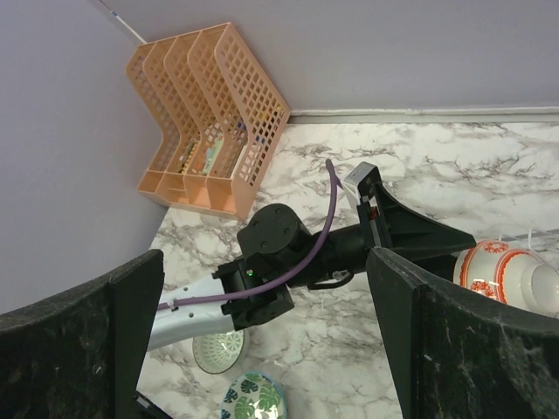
Question: How far does pixel [372, 133] lie from the point of view of this shot? Measure in meters.
Answer: 0.736 metres

Question: How far does pixel [209, 18] lie from the point of view of this shot? Measure in meters.
Answer: 0.704 metres

Question: How far does pixel [81, 388] lie from the point of view of this shot? Measure in meters.
Answer: 0.086 metres

